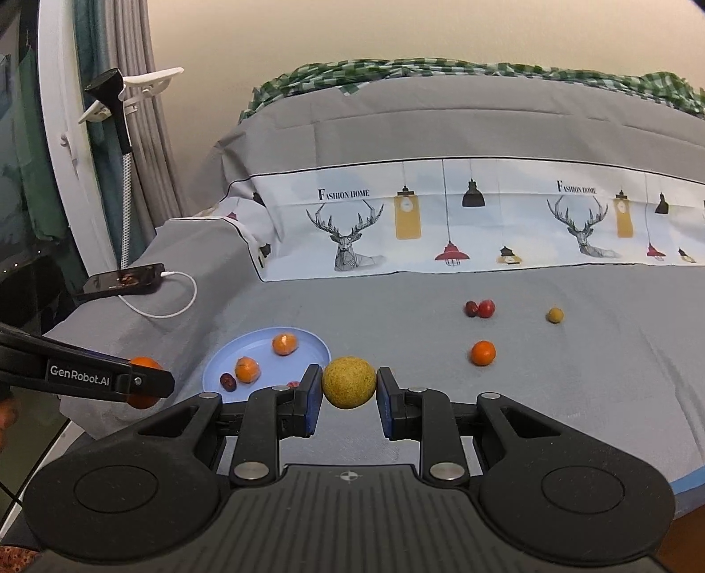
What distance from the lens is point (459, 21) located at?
0.72 metres

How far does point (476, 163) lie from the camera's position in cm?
74.4

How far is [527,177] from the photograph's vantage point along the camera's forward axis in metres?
0.72

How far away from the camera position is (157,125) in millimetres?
974

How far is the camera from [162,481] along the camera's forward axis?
0.05 m

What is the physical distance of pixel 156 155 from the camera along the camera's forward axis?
98.2 centimetres

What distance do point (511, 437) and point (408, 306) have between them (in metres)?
0.56

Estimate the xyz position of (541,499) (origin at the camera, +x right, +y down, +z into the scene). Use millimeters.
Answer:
(34, 37, 43)

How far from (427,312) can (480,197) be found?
0.36m

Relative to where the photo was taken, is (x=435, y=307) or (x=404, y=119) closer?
(x=435, y=307)

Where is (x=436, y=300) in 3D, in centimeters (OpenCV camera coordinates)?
(16.2, 2.6, 62.8)

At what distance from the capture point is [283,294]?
72.2 centimetres

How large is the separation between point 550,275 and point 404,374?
0.43m

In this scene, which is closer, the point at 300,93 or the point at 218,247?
the point at 218,247

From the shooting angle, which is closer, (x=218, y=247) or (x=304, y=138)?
(x=218, y=247)

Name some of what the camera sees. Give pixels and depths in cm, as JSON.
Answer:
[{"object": "yellowish-brown round fruit", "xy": [349, 382], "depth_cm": 12.8}, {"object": "small brownish fruit", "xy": [554, 315], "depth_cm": 50.6}, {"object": "plate", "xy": [216, 368], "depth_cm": 49.8}]

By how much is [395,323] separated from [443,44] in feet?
2.70

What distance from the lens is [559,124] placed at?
0.66m
